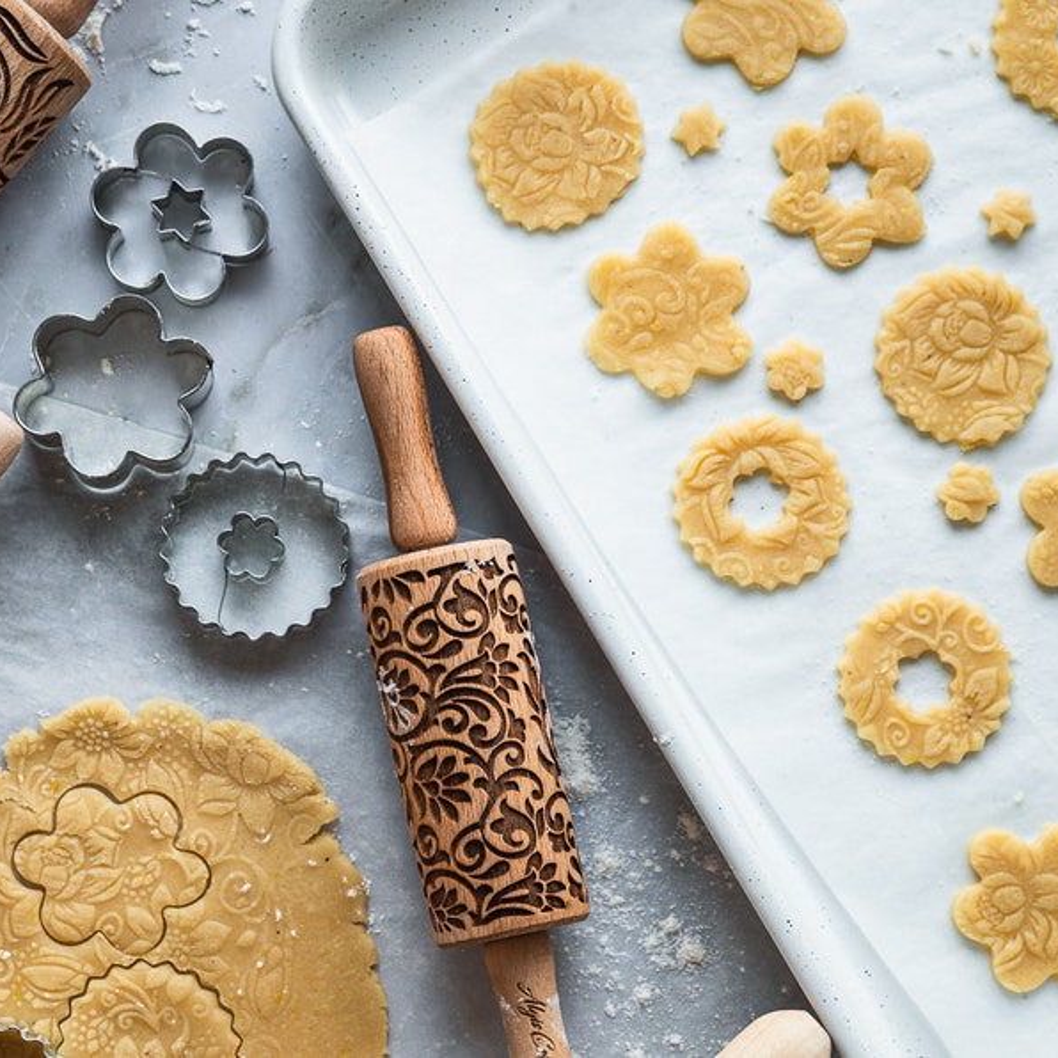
**Quick check: width of the engraved wooden rolling pin seen at (467, 716)?**
roughly 1.6 inches

